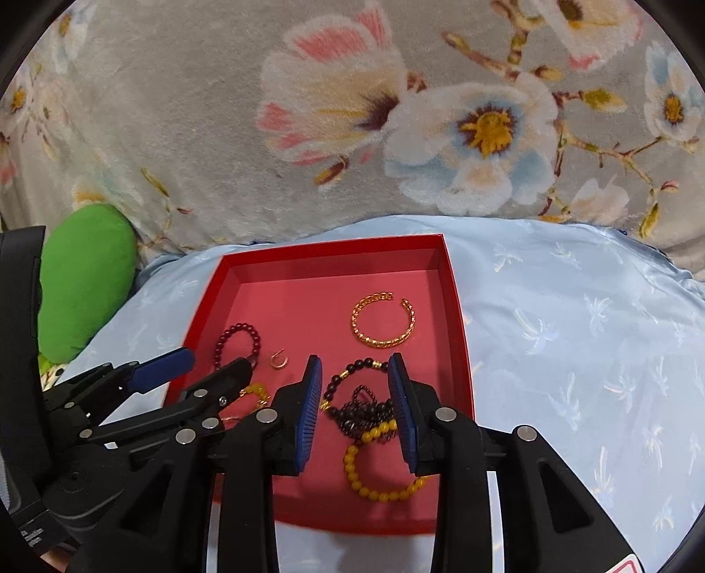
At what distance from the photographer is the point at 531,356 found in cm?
20.6

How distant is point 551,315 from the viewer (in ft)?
0.71

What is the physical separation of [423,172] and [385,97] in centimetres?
10.7

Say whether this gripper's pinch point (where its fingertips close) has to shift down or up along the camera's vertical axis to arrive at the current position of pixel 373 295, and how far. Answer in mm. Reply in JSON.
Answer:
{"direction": "up", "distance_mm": 38}

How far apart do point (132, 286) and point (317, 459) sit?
523 millimetres

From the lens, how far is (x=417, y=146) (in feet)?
0.90

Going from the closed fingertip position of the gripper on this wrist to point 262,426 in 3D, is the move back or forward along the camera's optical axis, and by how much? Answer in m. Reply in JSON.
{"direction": "back", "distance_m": 0.059}

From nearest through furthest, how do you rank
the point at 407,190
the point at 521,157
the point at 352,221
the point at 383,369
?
1. the point at 383,369
2. the point at 521,157
3. the point at 407,190
4. the point at 352,221

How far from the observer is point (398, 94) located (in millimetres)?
221

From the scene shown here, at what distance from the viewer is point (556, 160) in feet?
0.78

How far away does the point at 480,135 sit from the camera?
24.3 centimetres

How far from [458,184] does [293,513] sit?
1.266ft

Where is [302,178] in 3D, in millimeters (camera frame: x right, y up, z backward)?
(-67, 153, -327)

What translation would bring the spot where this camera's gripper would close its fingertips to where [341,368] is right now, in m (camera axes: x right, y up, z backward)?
(-0.012, -0.026, -0.102)

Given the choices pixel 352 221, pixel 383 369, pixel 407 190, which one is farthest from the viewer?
pixel 352 221

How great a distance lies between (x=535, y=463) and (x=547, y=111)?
0.33 meters

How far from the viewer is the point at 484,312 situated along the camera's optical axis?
0.783 ft

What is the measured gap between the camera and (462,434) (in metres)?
0.07

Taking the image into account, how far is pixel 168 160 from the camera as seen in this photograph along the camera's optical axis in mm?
292

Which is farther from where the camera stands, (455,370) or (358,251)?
(358,251)

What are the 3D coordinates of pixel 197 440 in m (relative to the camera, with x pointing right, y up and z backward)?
(-0.046, -0.042, -0.062)

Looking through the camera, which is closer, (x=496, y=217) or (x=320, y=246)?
(x=320, y=246)

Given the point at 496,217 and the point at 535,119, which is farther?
the point at 496,217

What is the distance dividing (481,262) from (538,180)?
6.13 inches

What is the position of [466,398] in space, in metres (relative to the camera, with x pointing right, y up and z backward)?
(0.073, -0.066, -0.159)

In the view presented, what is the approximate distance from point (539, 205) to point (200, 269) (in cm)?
50.7

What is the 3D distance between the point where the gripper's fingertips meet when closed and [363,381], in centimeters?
9.7
